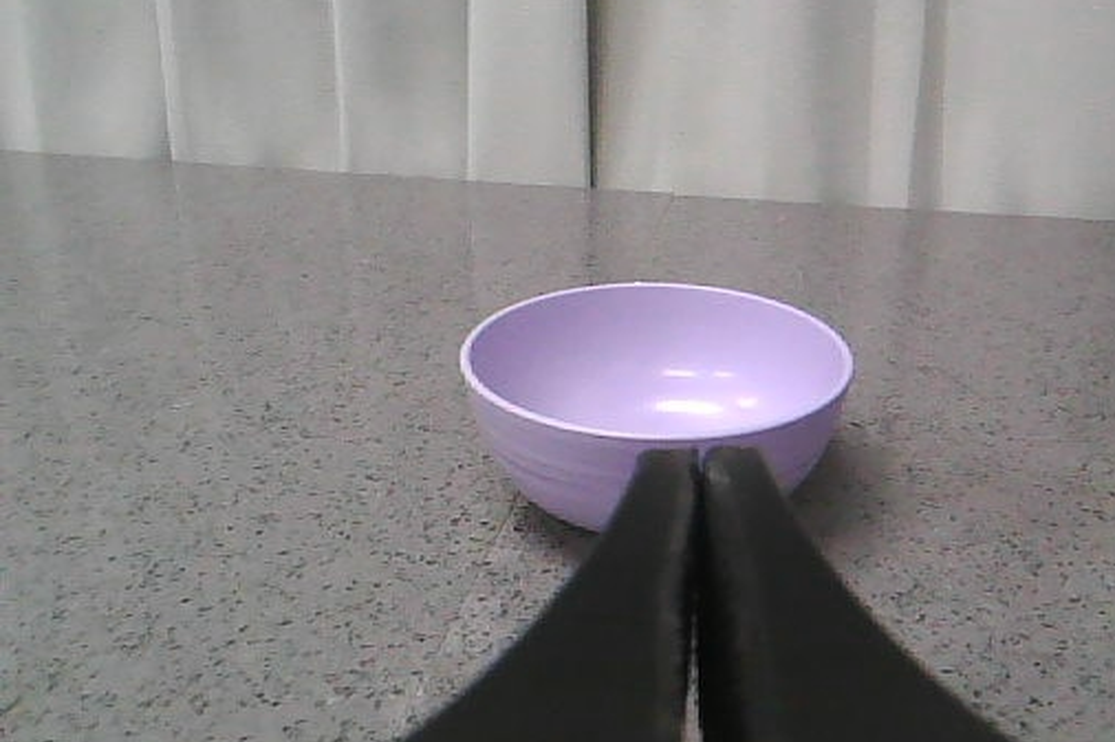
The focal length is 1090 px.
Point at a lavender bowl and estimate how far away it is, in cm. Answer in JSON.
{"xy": [589, 377], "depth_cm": 42.0}
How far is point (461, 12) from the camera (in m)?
0.80
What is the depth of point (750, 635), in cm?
8.0
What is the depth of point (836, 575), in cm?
9.0
